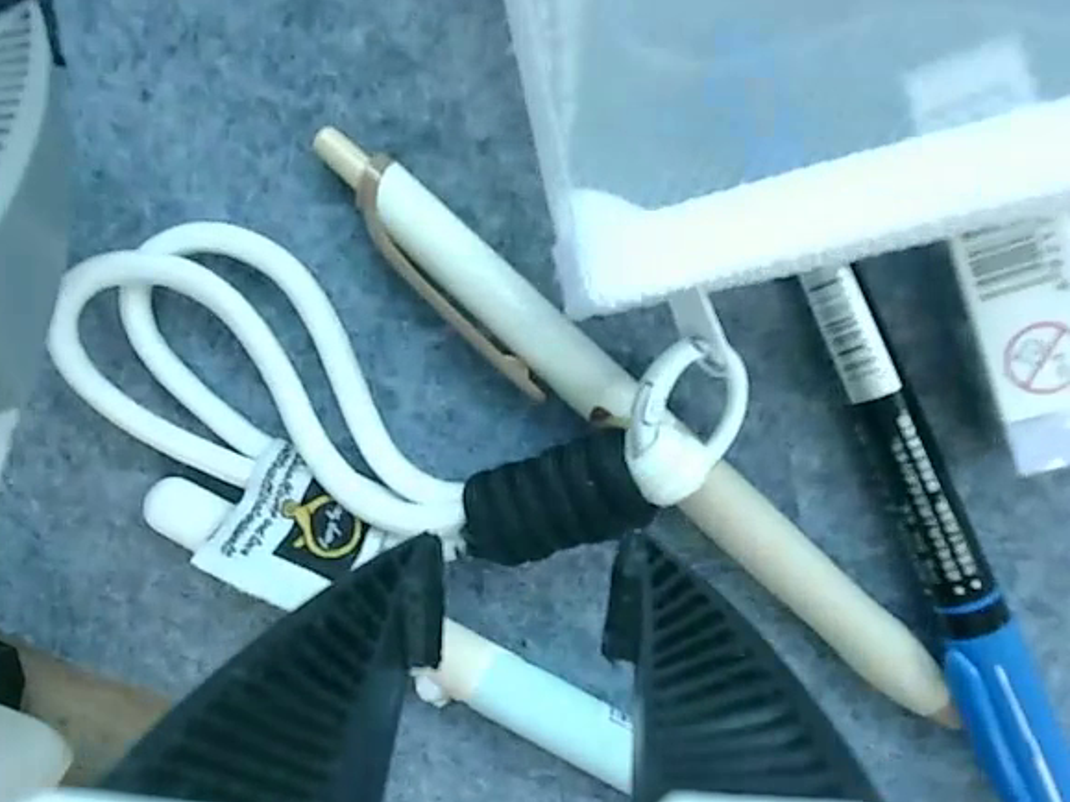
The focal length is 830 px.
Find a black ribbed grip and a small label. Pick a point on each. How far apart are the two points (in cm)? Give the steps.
Black ribbed grip: pixel (559, 499), depth ≈ 14.3 cm
Small label: pixel (838, 302), depth ≈ 13.0 cm
Gap across the image ≈ 5.3 cm
Depth gap = 14.3 - 13.0 = 1.3 cm
Straight-line distance = sqrt(gap across the image^2 + depth gap^2) = sqrt(5.3^2 + 1.3^2) = 5.5 cm
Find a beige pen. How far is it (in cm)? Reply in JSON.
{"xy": [411, 222], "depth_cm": 14.8}
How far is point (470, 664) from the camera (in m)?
0.15
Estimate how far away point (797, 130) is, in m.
0.13
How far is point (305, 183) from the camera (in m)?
0.15
